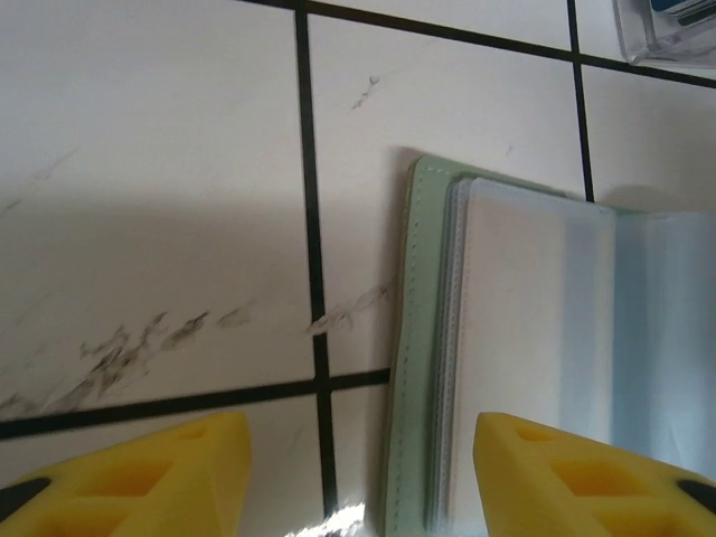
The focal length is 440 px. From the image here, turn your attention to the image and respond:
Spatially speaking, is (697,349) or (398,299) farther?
(697,349)

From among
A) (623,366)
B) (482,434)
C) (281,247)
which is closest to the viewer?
(482,434)

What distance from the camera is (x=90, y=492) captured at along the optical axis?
0.208ft

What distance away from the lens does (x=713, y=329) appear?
0.150 m

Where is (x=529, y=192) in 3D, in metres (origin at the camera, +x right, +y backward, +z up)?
(0.056, -0.141, 0.025)

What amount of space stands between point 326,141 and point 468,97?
0.164 ft

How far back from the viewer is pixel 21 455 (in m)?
0.088

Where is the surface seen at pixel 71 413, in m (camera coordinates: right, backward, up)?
(-0.059, -0.091, -0.030)

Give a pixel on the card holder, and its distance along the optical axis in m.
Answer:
(536, 337), 0.136 m

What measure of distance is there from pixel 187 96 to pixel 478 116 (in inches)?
3.32

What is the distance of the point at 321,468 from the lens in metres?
0.110

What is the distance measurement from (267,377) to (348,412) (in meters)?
0.023

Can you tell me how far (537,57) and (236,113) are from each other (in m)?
0.104

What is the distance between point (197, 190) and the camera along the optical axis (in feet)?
0.341

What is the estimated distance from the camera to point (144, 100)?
10.1 centimetres

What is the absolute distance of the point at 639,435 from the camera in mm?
144

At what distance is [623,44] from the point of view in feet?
0.536

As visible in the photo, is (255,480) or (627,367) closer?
(255,480)
